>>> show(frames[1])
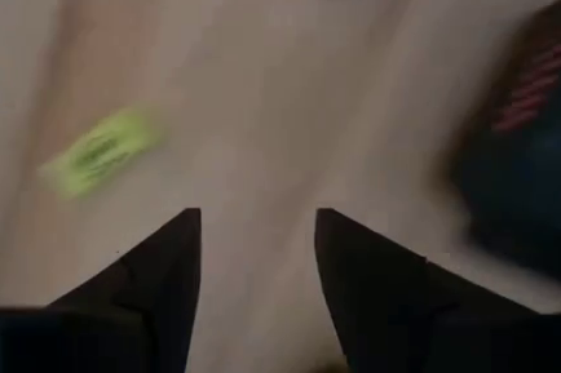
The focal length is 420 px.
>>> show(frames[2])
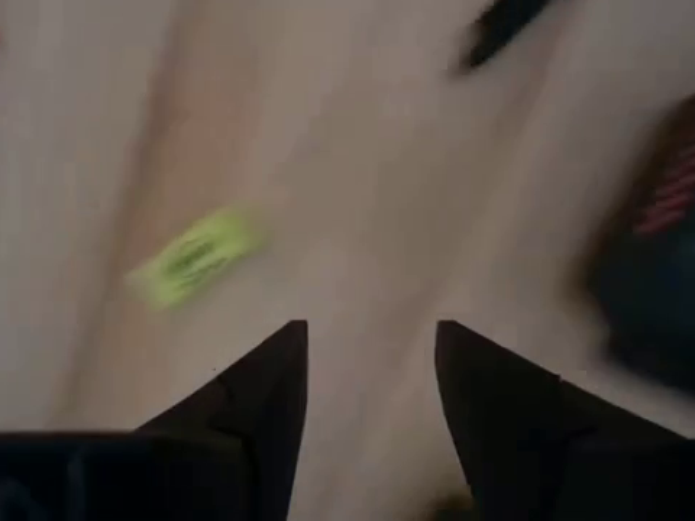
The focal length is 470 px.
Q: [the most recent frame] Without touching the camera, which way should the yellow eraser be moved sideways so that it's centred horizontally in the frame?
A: right
